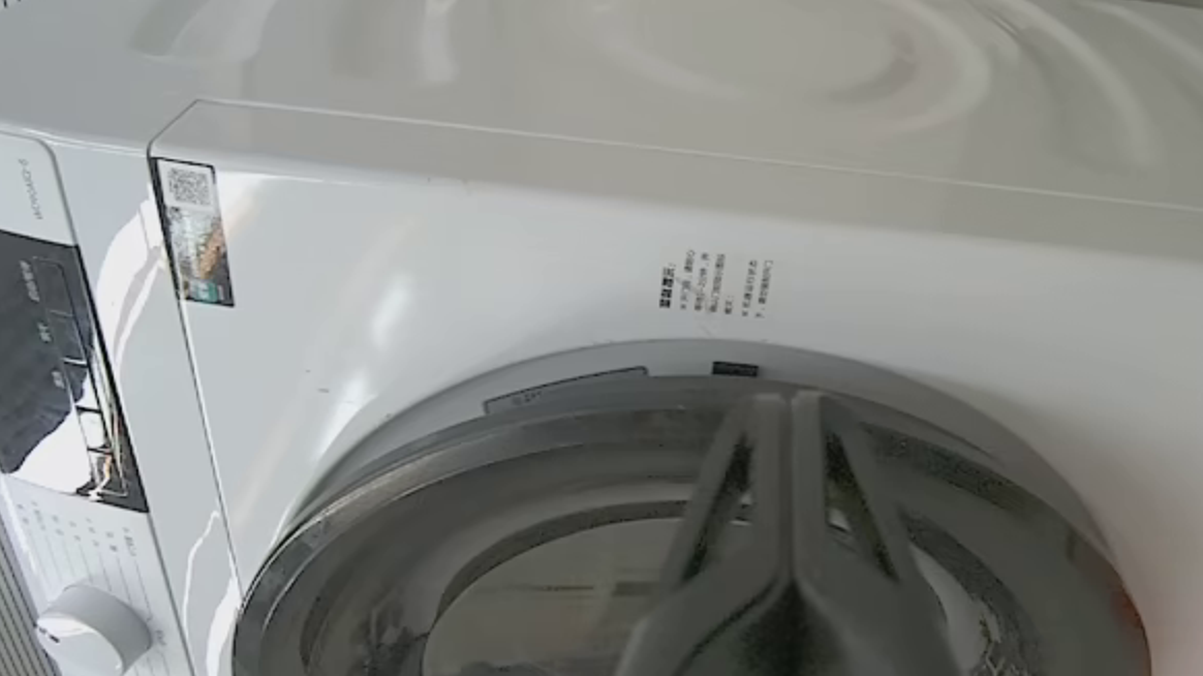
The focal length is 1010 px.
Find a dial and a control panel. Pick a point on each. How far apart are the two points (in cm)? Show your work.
Dial: pixel (94, 631), depth ≈ 56.4 cm
Control panel: pixel (27, 358), depth ≈ 47.8 cm
Gap across the image ≈ 15.6 cm
Depth gap = 56.4 - 47.8 = 8.6 cm
Distance = sqrt(gap across the image^2 + depth gap^2) = sqrt(15.6^2 + 8.6^2) = 17.8 cm
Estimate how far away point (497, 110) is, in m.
0.484
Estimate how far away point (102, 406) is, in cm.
48.7
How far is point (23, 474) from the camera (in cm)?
52.5
